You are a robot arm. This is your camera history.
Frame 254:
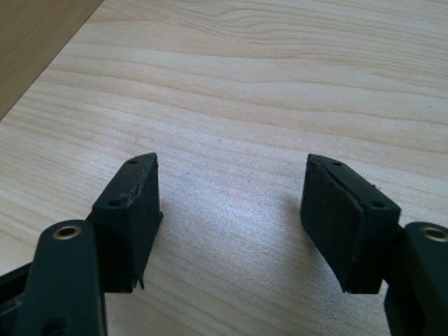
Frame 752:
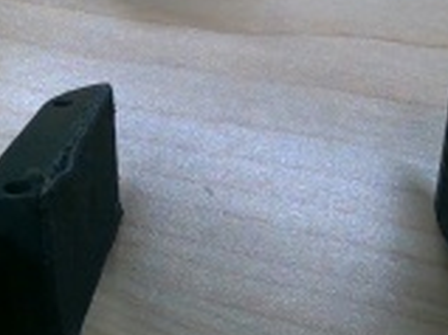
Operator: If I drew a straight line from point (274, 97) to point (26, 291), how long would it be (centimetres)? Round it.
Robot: 7 centimetres
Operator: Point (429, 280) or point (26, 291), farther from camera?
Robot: point (429, 280)
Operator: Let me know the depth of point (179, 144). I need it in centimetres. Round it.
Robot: 11 centimetres
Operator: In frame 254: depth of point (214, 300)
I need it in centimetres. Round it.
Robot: 10 centimetres
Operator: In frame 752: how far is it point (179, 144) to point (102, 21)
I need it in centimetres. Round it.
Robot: 3 centimetres
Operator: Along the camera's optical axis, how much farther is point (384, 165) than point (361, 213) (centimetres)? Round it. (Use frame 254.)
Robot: 6 centimetres
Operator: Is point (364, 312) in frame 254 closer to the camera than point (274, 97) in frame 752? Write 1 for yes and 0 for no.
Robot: 1
